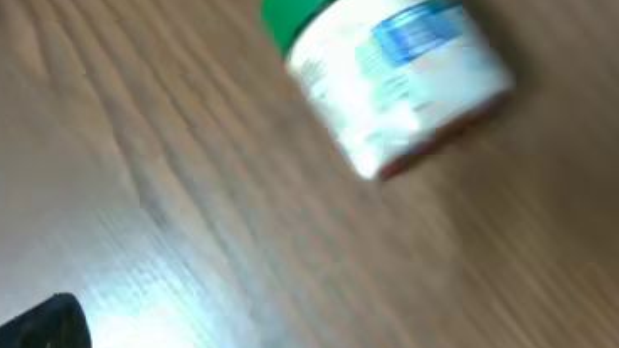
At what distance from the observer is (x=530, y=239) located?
0.233m

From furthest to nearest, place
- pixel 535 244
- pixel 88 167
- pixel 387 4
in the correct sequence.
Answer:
pixel 88 167 → pixel 535 244 → pixel 387 4

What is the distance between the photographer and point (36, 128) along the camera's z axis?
0.865 feet

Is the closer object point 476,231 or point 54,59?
point 476,231

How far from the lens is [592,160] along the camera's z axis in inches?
9.15

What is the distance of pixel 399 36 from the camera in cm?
18.6

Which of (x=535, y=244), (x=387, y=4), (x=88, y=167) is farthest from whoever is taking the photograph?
(x=88, y=167)

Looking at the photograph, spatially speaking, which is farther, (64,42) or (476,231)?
(64,42)

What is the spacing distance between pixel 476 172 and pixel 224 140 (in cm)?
11.5

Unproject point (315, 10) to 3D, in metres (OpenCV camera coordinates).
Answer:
(0.002, -0.059, 0.195)

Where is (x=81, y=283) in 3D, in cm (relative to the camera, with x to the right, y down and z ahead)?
(-10.1, 4.8, 25.6)

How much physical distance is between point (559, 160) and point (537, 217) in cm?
2.7

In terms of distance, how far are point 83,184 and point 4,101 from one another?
0.057m

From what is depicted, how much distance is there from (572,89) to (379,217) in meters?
0.105

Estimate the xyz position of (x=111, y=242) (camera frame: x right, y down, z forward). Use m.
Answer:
(-0.088, 0.030, 0.255)

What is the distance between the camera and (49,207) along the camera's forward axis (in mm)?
260

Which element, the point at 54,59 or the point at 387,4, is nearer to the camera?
the point at 387,4

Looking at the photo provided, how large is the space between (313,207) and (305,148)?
2.7cm

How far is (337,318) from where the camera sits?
24.0 centimetres

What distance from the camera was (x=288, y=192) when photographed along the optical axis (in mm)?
247

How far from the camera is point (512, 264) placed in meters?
0.233

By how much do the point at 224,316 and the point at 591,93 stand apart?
0.627 ft

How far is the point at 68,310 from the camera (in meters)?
0.093
